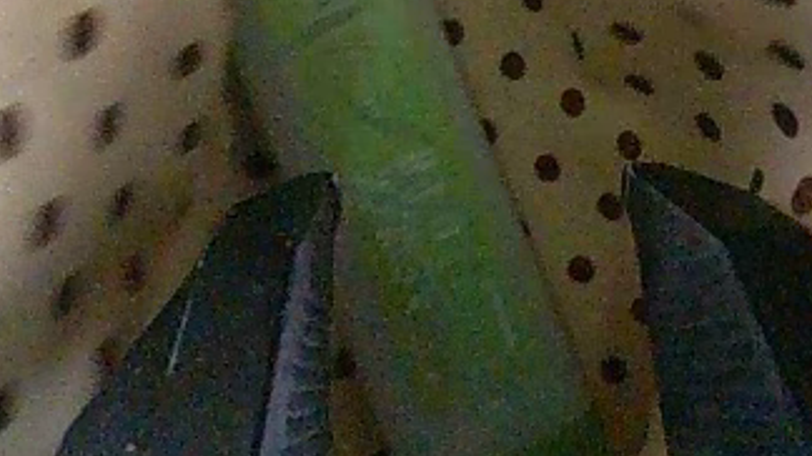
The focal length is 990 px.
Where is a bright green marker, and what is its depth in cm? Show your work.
Pixel: (407, 199)
Opposite edges: (346, 313), (529, 243)
Span in the image = √((529 - 346)² + (313 - 243)²) = 196 px
Real span ≈ 2.3 cm
Depth = focal length · real span / span in the image = 990 · 2.3 / 196 = 11.6 cm
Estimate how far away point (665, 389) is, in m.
0.09
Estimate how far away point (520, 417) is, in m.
0.12
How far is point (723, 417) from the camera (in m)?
0.08
